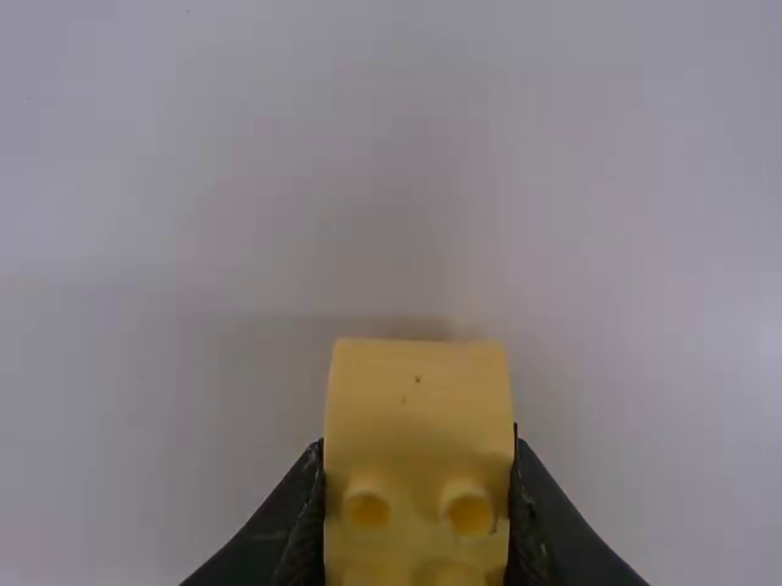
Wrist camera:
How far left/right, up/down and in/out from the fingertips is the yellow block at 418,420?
0.1 inches to the right, 0.7 inches up, 0.2 inches back

